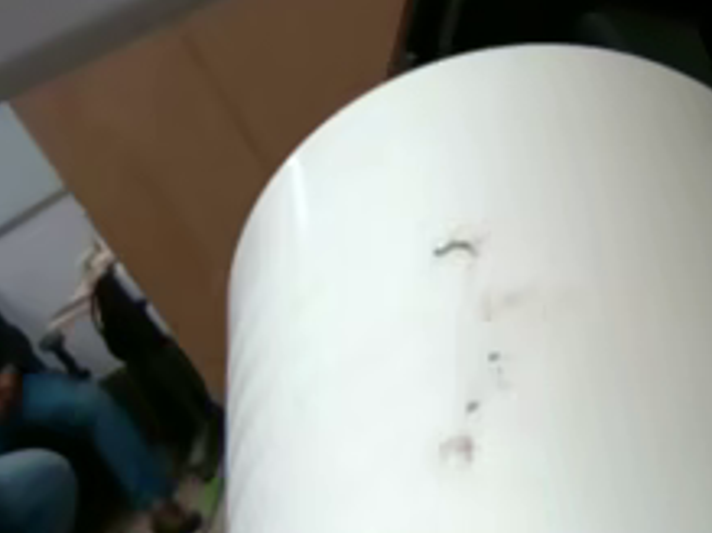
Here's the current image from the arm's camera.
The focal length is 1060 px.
**Question:** Taking depth into account, what's the distance between pixel (40, 336) and pixel (333, 79) in millimeters?
**Answer:** 3202

**Question:** Straight-line distance, pixel (469, 294) to pixel (651, 131) in millimeters?
**Answer:** 29

**Question:** What's the camera's distance to pixel (40, 355) in millimeters?
**Answer:** 3801

**Question:** What distance separates pixel (339, 82) from pixel (294, 521) in millimeters?
**Answer:** 797

